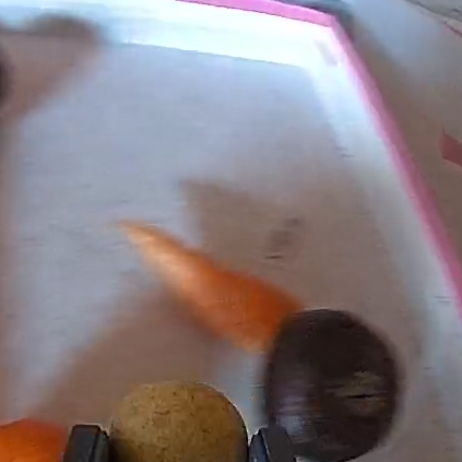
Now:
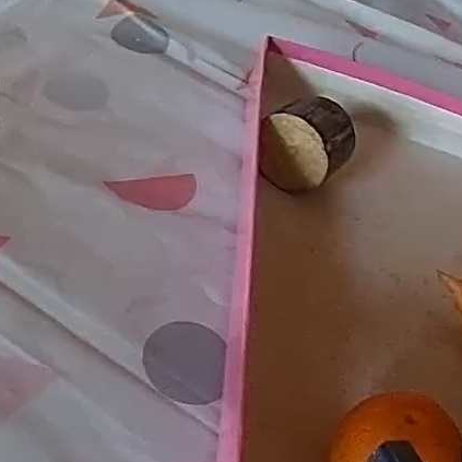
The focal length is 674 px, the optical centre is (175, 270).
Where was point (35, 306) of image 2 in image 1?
out of view
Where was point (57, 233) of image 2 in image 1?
out of view
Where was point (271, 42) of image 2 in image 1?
out of view
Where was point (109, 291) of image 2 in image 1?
out of view
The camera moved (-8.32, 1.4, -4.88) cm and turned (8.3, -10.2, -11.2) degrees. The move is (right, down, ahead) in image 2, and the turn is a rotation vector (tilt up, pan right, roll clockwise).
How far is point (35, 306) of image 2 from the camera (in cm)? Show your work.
Match in image 1: out of view, so can't triangulate
Estimated depth ≈ 21.3 cm
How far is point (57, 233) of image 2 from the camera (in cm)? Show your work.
Match in image 1: out of view, so can't triangulate
Estimated depth ≈ 23.7 cm
